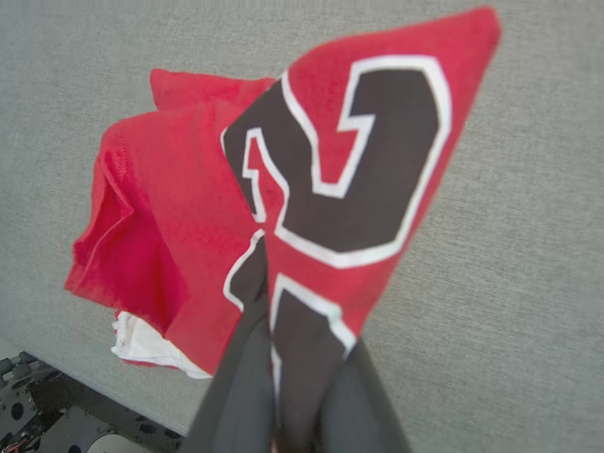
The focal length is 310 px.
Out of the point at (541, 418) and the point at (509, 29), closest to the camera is the point at (541, 418).
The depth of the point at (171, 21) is 10 inches.
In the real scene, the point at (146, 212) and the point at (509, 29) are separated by 10 inches, point to point.
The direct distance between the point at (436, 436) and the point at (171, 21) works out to 14 inches.
